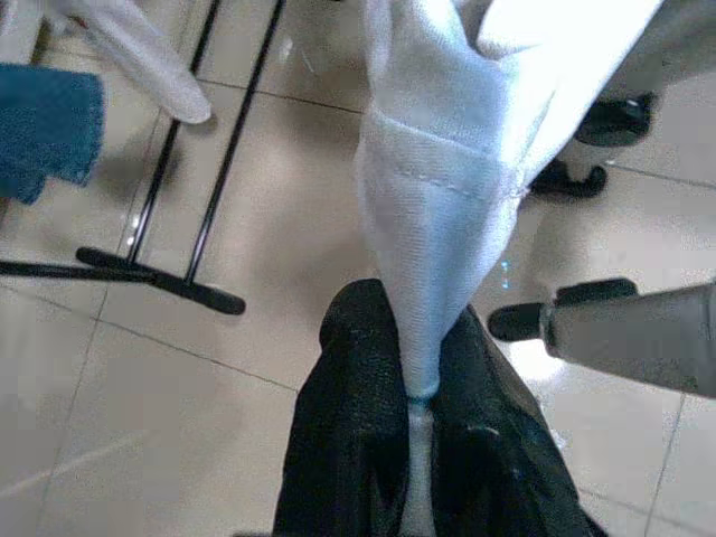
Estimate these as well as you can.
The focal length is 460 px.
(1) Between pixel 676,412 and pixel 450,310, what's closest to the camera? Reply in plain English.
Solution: Checking pixel 676,412 against pixel 450,310, the one with less depth is pixel 450,310.
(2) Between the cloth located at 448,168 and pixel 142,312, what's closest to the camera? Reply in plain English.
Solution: Checking the cloth located at 448,168 against pixel 142,312, the one with less depth is the cloth located at 448,168.
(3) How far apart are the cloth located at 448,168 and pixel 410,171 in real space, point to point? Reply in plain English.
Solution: A string stretched from the cloth located at 448,168 to pixel 410,171 would measure 0.5 centimetres.
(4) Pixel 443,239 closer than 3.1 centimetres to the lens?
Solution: no
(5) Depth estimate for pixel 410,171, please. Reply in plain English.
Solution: The z-distance from the camera to pixel 410,171 is 6.1 centimetres.
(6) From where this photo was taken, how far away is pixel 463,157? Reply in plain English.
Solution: From the lens, pixel 463,157 is about 5.9 centimetres away.
